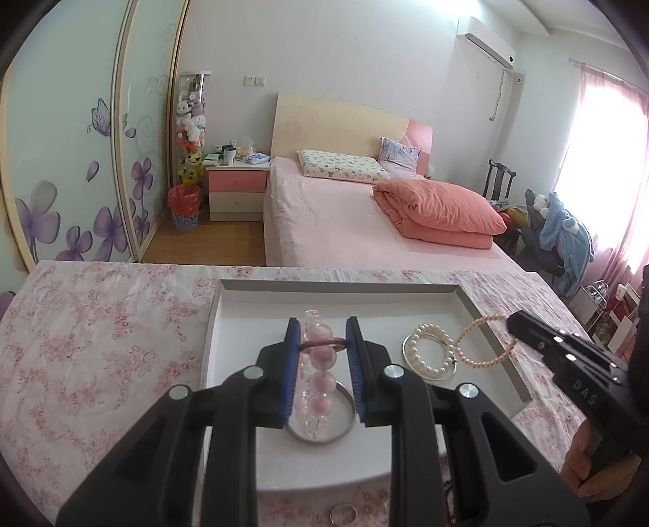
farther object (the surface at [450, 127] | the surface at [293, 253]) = The surface at [450, 127]
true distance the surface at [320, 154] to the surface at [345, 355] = 184 cm
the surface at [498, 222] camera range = 118 cm
